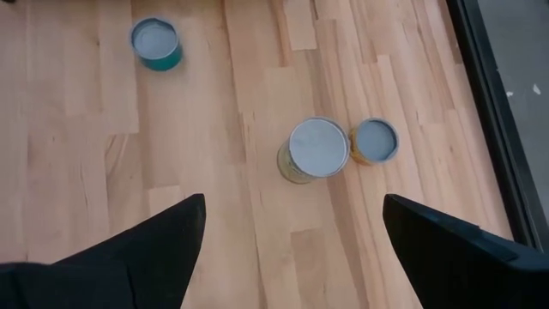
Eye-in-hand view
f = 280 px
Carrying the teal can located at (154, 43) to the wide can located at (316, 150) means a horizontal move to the right in the frame.
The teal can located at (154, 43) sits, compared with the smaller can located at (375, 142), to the left in the photo.
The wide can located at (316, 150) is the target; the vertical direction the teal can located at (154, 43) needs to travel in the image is down.
